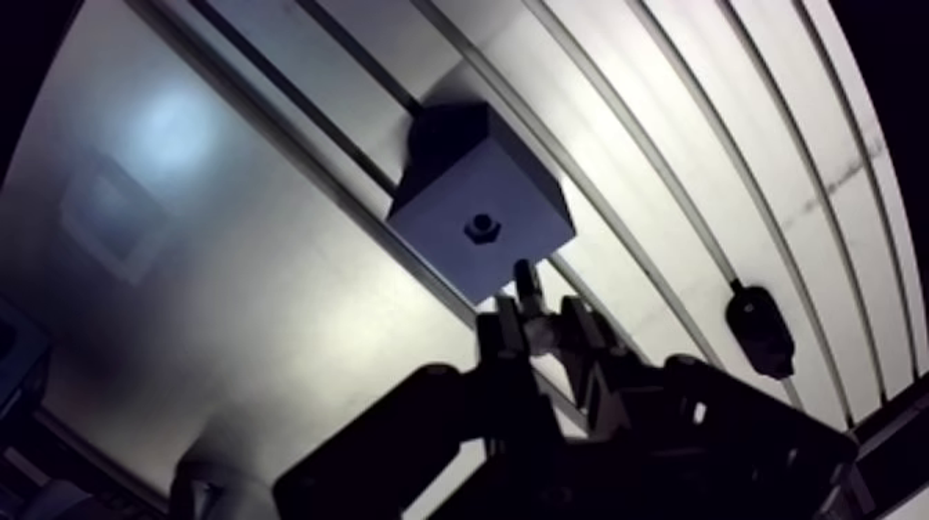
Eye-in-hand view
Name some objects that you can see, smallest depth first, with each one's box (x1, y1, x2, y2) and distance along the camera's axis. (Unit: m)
gray metal cube: [387, 104, 575, 303], 0.276 m
black plastic part: [726, 286, 795, 380], 0.371 m

